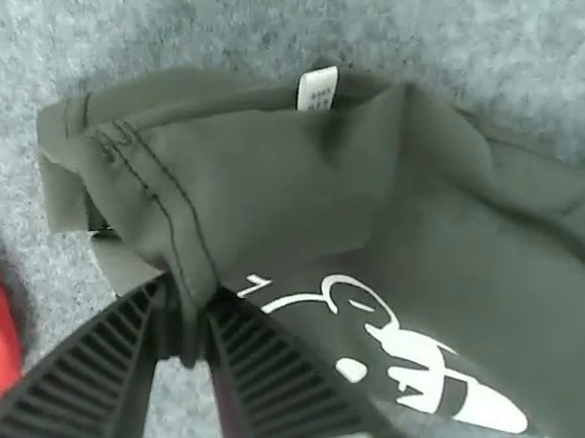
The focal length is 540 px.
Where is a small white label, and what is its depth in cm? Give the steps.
Position in the image: (317, 86)
Opposite edges: (317, 71), (317, 109)
Size in the image = 109 - 71 = 38 px
True size ≈ 1.2 cm
Distance from the camera = focal length · true size / size in the image = 540 · 1.2 / 38 = 17.1 cm
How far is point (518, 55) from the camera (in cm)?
20.0
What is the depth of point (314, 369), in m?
0.098
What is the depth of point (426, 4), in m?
0.198
